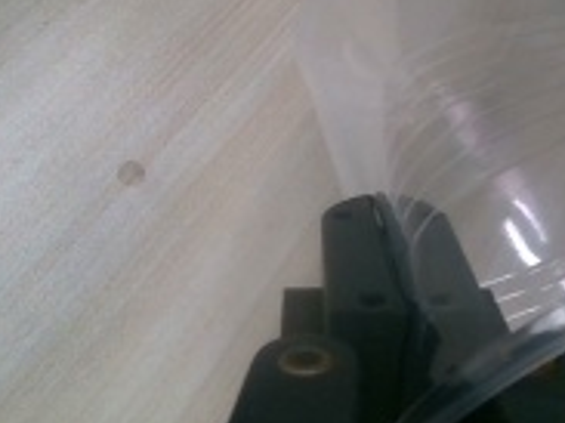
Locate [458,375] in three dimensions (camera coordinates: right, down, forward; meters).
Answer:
(0.019, 0.017, 0.070)

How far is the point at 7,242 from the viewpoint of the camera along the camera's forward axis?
14.7 cm

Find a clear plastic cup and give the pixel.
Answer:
(526, 149)

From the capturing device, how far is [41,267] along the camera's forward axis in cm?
14.8

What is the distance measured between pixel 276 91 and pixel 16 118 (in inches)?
2.61

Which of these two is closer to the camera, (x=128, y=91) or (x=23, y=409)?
(x=23, y=409)

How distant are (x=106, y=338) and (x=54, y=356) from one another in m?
0.011

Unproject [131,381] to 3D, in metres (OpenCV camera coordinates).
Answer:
(-0.033, 0.037, 0.147)

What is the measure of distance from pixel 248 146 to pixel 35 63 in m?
0.055

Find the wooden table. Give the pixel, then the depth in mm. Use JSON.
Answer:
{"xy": [1, 223], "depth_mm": 148}

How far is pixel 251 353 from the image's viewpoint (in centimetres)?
15.8

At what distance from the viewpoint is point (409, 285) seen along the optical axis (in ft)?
0.274

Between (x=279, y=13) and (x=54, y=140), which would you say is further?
(x=279, y=13)

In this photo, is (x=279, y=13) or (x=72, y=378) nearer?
(x=72, y=378)

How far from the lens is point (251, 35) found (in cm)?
18.6

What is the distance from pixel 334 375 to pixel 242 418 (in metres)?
0.011

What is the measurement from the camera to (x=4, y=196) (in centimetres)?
15.0

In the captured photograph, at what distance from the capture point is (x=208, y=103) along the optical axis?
0.175 m

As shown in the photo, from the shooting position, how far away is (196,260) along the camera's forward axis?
16.1 centimetres
